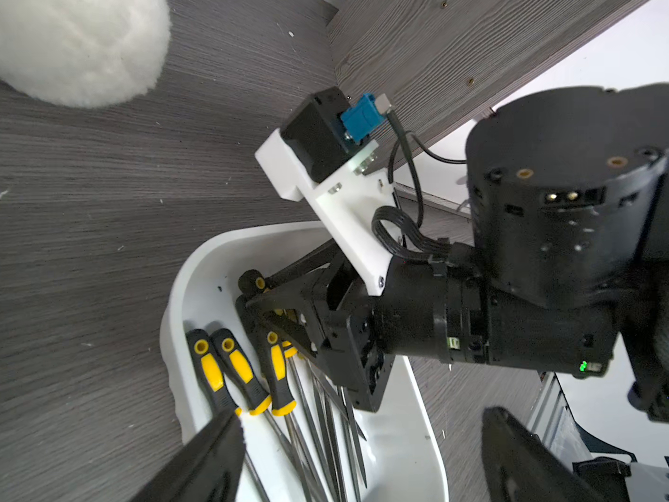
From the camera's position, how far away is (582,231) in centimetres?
9.3

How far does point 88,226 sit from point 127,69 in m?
0.092

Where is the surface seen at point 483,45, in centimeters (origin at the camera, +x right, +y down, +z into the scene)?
(14.4, -18.6, 29.4)

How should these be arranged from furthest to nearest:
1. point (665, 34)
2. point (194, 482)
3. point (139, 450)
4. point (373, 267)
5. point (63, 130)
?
1. point (665, 34)
2. point (63, 130)
3. point (139, 450)
4. point (373, 267)
5. point (194, 482)

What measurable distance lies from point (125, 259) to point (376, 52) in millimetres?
362

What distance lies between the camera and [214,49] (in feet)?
1.071

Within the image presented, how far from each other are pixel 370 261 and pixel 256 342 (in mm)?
122

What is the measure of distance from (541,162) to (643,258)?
0.056m

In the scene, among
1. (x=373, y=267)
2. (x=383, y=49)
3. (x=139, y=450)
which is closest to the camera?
(x=373, y=267)

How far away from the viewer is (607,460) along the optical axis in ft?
1.142

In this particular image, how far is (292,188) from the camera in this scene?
0.153 meters

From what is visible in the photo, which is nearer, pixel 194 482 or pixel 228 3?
pixel 194 482

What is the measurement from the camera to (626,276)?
111mm

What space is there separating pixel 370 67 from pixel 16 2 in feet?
1.124

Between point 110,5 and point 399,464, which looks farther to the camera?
point 399,464

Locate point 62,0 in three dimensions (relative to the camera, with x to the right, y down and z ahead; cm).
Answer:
(-12.7, -11.0, 15.7)

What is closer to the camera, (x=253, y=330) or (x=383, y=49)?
(x=253, y=330)

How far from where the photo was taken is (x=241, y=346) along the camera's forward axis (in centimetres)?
23.8

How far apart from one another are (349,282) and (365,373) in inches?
1.75

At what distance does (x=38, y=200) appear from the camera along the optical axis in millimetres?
196

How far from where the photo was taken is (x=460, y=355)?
0.152m

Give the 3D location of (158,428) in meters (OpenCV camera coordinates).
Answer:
(-0.103, 0.098, 0.196)

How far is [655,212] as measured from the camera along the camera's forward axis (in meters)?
0.092
